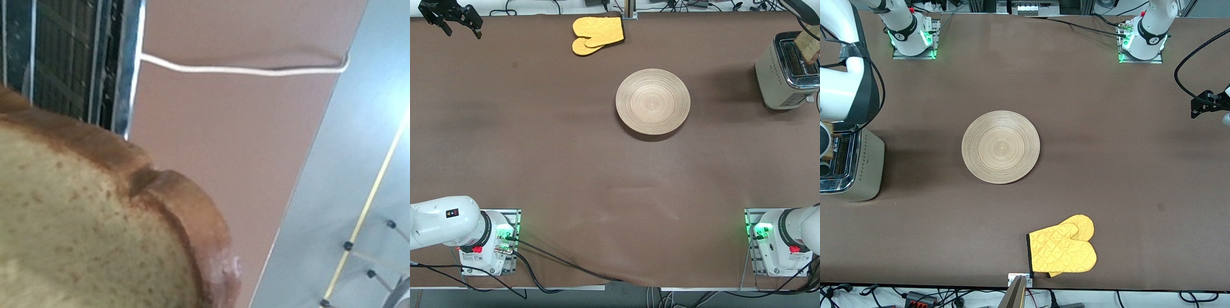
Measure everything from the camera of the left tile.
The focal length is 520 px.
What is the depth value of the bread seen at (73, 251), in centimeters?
18.0 centimeters
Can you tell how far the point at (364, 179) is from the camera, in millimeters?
3055 millimeters
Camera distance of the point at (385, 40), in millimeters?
2457 millimeters
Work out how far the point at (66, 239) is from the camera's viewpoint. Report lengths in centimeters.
18.1 centimeters
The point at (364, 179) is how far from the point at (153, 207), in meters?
3.069 meters
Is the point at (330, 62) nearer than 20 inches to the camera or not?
Nope
